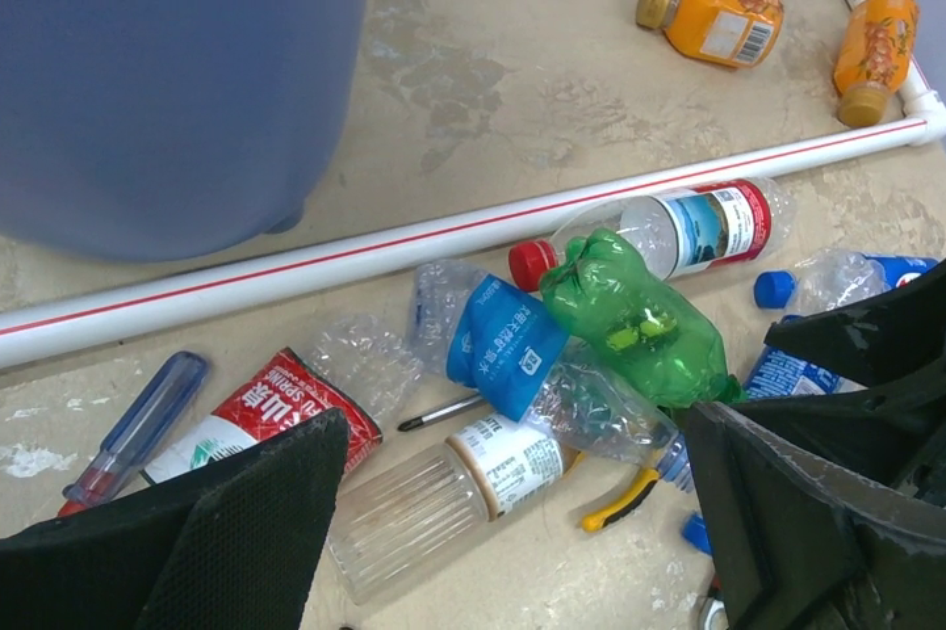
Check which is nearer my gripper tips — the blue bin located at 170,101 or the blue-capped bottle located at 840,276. The blue bin is nearest.
